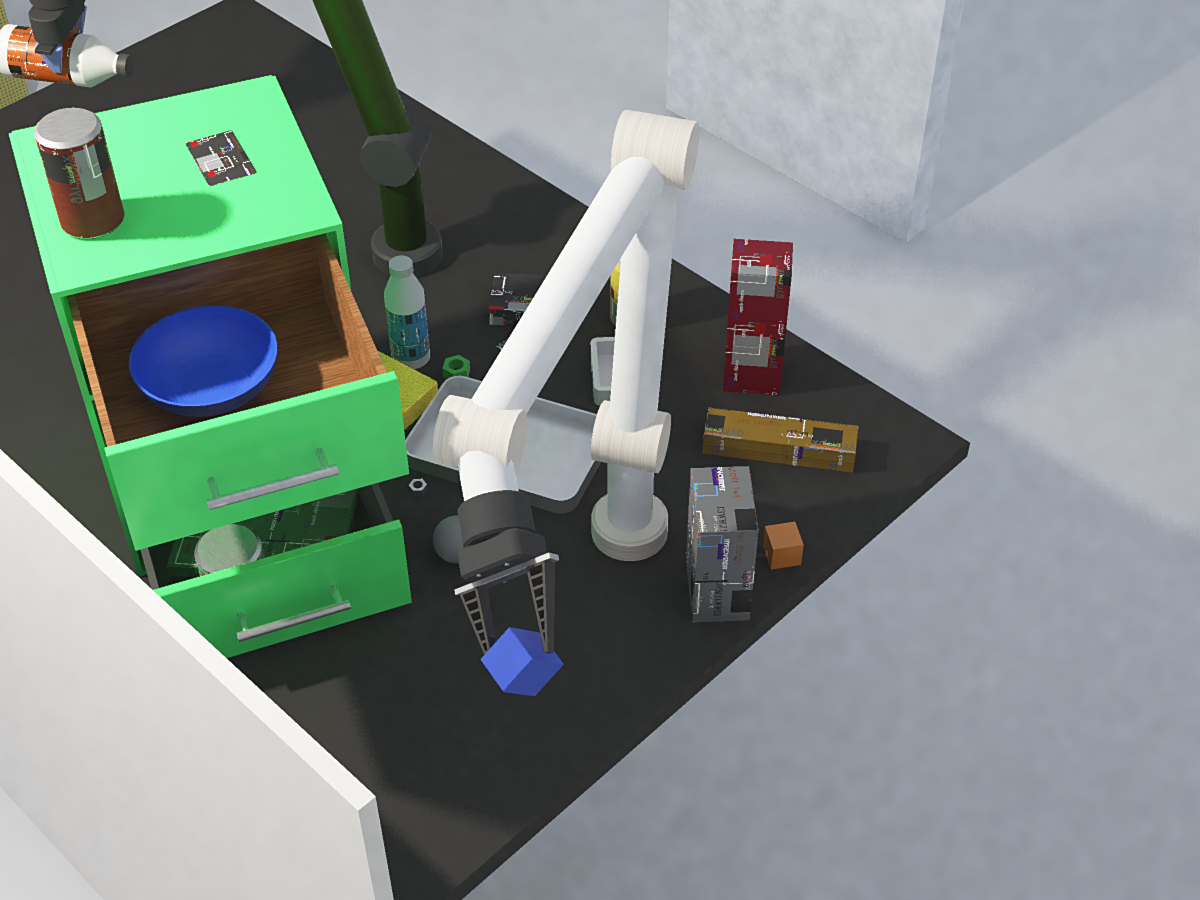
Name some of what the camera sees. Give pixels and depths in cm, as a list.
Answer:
- nut [456, 364]: 229.5 cm
- bottle [76, 59]: 230.1 cm

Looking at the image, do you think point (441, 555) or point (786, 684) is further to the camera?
point (786, 684)

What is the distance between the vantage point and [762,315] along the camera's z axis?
2166mm

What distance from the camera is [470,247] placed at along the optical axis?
2.47 m

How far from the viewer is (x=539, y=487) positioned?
2150 millimetres

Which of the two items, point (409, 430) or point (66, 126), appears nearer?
point (66, 126)

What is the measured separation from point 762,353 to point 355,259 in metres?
0.62

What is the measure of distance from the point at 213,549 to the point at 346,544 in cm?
15.3

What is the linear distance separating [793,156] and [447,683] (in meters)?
2.33

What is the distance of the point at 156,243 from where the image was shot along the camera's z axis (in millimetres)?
1786

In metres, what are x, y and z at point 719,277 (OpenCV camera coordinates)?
(0.262, -0.378, 3.803)

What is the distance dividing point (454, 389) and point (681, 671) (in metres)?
0.53

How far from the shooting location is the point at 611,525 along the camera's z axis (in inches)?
81.31

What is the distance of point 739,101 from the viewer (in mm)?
4023

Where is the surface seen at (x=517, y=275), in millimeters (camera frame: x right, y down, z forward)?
(-113, -239, 2384)

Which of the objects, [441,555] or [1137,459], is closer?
[441,555]

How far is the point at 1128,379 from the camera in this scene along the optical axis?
3.58 metres

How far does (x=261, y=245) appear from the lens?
1789 mm
